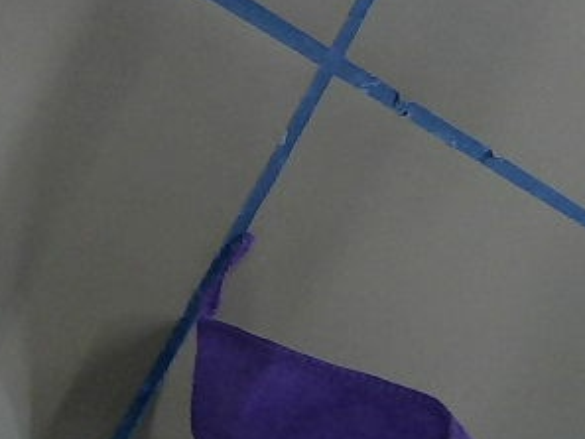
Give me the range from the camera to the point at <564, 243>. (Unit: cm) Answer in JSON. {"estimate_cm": 60.0}
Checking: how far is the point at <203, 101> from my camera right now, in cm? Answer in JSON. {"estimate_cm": 42.4}
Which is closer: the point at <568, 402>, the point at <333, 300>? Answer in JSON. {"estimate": "point at <333, 300>"}
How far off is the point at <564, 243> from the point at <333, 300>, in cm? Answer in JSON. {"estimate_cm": 17.4}
